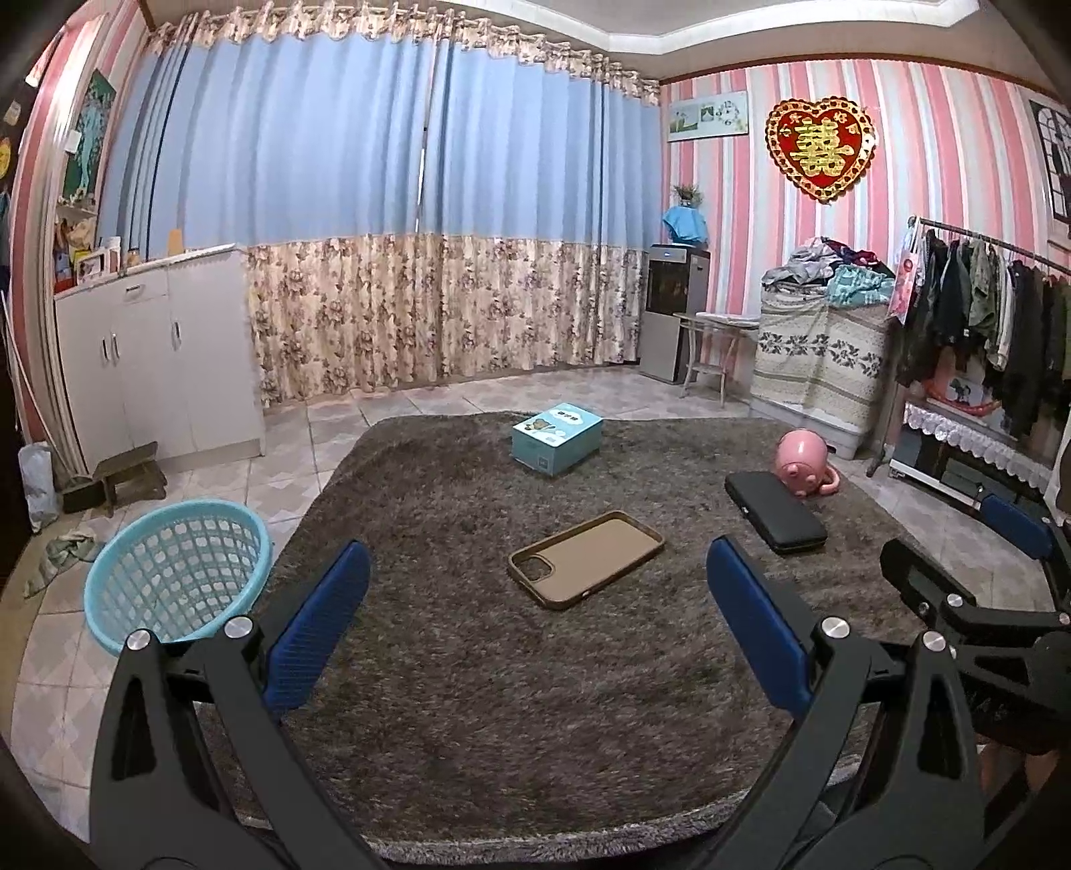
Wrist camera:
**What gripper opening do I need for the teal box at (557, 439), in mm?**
84mm

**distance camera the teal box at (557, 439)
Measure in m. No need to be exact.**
0.51m

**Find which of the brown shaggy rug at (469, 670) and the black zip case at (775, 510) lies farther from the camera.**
the black zip case

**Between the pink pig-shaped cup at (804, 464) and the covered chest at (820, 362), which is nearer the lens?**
the pink pig-shaped cup

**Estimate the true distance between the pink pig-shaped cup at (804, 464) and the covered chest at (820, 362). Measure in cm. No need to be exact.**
183cm

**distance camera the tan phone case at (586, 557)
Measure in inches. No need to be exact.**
15in

